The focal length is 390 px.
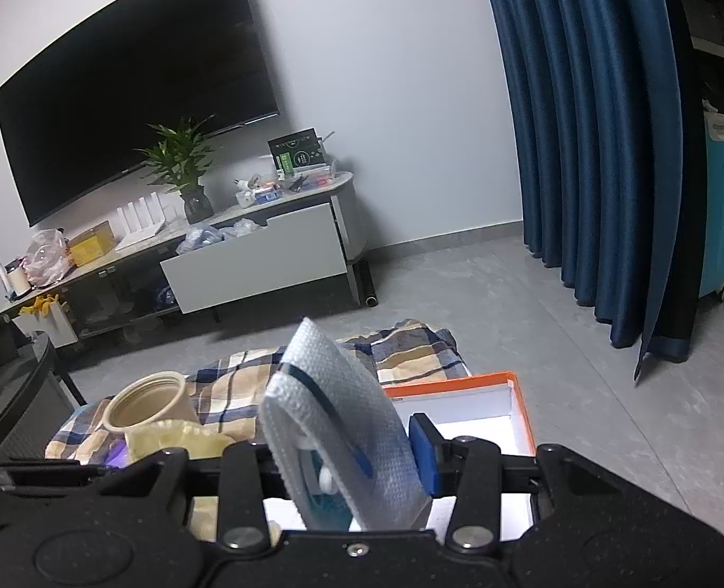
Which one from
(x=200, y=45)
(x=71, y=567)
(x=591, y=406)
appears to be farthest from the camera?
(x=200, y=45)

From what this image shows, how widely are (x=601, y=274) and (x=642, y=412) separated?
0.415m

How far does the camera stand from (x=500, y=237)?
5.665 ft

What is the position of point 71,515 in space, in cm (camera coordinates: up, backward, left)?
(-3.8, -4.7, 5.3)

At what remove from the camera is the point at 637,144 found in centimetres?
66.8

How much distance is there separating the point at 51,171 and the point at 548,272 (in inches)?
88.84

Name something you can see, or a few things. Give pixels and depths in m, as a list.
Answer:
- white face mask (340, 424): 0.096 m

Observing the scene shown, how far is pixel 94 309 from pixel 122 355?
0.833 ft

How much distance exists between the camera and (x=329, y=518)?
92 millimetres

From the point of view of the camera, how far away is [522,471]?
0.082m

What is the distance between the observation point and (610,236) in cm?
88.1

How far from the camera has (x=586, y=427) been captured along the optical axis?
2.402ft

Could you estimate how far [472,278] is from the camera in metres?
1.467

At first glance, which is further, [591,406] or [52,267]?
[52,267]

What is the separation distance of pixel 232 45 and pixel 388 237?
1082mm

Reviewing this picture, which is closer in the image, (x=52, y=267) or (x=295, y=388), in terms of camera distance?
(x=295, y=388)

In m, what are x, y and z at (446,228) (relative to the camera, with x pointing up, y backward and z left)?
(0.299, -1.724, -0.378)

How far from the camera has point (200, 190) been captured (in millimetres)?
1371
